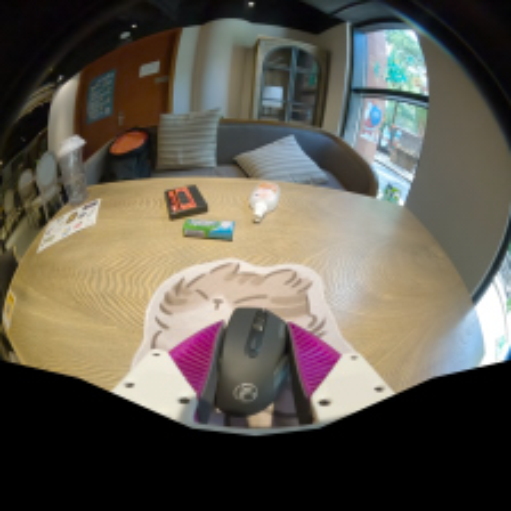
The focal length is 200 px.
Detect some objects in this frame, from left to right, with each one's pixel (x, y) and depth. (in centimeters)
- black backpack: [135, 165]; 100.4 cm
- black and red cassette: [181, 201]; 38.6 cm
- striped pillow: [185, 140]; 110.5 cm
- cat-shaped mouse pad: [197, 297]; 23.7 cm
- green and blue box: [204, 229]; 31.8 cm
- white plastic bottle: [265, 197]; 40.6 cm
- striped pillow: [284, 158]; 111.5 cm
- gray sofa: [345, 169]; 112.6 cm

